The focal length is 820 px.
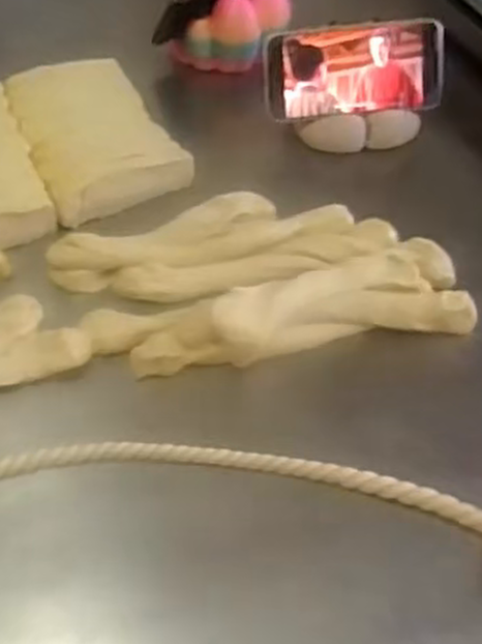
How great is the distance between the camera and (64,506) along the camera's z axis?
48.3 centimetres

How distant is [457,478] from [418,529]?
0.057m

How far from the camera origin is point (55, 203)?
2.148 feet

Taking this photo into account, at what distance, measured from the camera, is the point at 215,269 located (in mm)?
618

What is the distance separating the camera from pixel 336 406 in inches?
22.11

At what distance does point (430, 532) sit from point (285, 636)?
110 mm

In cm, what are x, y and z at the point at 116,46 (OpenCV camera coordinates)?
(-20.4, -44.5, 132.5)

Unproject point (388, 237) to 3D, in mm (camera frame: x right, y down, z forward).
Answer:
(110, -63, 640)

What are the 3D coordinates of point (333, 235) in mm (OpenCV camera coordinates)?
(69, -66, 641)

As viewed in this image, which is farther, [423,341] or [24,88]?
[24,88]

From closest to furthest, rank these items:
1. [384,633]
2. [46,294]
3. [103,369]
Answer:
[384,633]
[103,369]
[46,294]

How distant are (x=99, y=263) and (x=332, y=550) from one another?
0.914 feet

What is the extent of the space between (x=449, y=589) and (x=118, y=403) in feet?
0.781

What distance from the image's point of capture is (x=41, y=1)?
127.8 cm

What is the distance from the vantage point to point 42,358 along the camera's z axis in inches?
21.84

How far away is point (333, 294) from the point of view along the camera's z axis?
0.571m

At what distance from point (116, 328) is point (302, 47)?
0.331 metres

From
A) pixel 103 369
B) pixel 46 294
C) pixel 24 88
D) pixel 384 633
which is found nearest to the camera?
pixel 384 633

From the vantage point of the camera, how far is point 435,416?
0.562 meters

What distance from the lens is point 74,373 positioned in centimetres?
56.3

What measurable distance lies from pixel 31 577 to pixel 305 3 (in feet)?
3.710

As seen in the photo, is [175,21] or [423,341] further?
[175,21]

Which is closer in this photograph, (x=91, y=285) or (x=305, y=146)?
(x=91, y=285)
